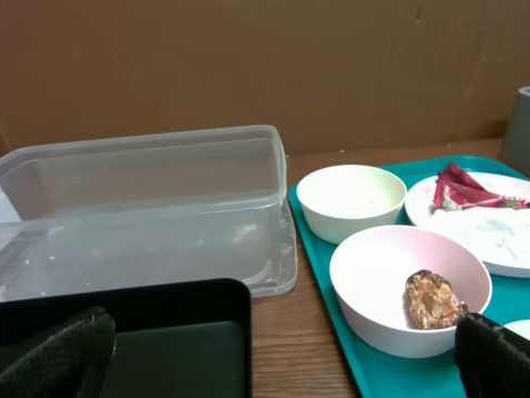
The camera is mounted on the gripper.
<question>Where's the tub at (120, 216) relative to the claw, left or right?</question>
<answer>left</answer>
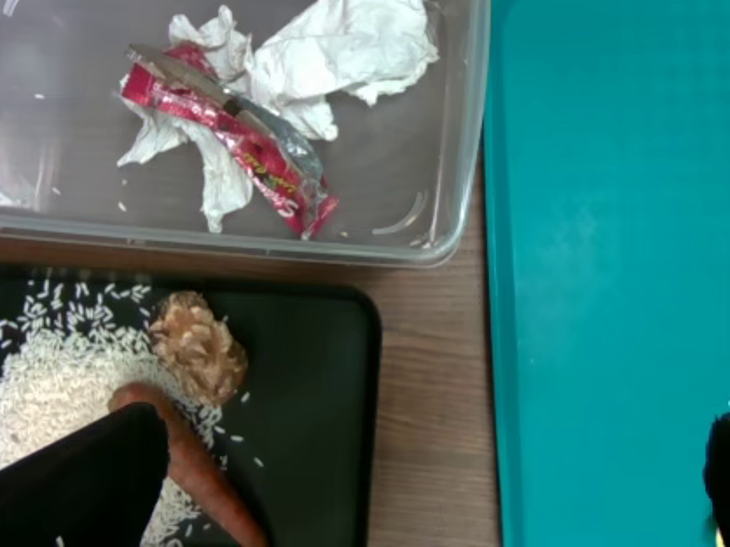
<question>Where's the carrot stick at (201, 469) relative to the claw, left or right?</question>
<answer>left</answer>
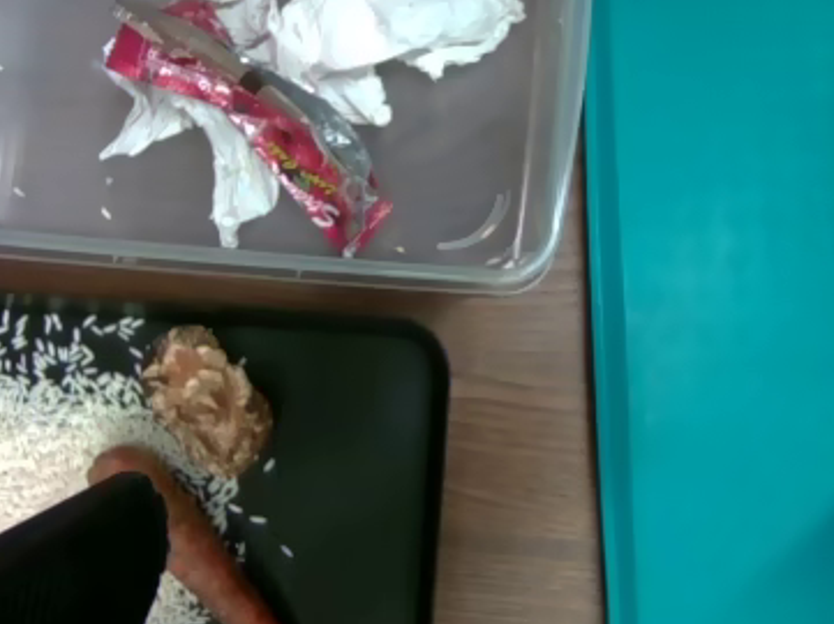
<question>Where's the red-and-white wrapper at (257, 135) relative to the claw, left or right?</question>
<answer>left</answer>
